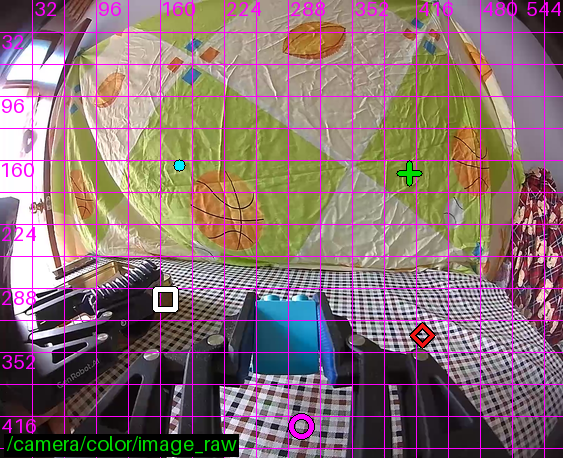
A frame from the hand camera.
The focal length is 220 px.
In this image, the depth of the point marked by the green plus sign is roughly 35.4 cm.
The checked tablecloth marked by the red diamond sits 22.7 cm from the camera.
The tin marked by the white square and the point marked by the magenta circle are 25.2 cm apart.
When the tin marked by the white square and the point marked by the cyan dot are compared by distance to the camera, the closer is the tin marked by the white square.
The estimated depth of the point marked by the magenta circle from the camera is 13.2 cm.
